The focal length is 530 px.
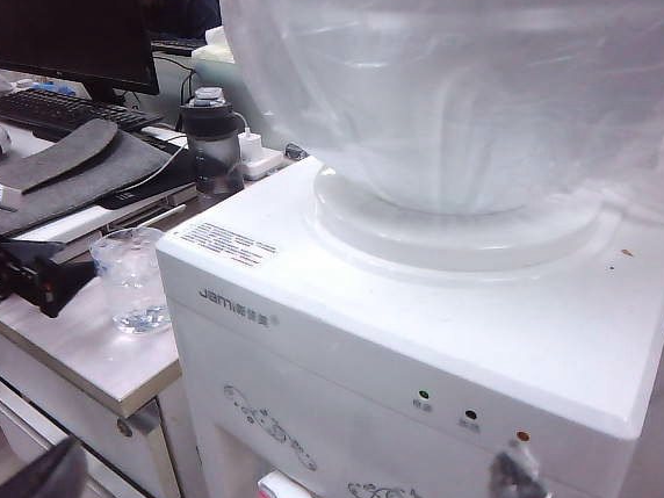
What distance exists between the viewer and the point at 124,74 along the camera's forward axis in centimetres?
93.2

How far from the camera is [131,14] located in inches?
33.74

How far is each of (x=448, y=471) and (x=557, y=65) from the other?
0.203 m

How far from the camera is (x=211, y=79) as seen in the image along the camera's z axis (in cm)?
105.6

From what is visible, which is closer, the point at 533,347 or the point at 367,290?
the point at 533,347

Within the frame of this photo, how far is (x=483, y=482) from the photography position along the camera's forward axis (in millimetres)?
266

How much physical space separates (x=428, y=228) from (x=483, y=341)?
0.083m

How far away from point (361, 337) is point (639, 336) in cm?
13.5

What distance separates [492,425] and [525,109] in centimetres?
14.5

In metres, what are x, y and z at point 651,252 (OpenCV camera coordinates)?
(0.193, 0.002, 0.319)

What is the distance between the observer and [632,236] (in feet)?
1.102

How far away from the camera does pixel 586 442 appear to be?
0.734 ft

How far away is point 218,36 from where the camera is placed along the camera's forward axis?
3.531 ft

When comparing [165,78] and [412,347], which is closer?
[412,347]

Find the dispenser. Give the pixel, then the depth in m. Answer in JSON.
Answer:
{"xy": [442, 355], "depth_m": 0.254}

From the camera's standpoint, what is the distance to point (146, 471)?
1.958 feet

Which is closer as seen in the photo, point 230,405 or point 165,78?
point 230,405

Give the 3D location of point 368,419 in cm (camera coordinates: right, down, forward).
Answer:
(2.0, 9.5, 29.5)
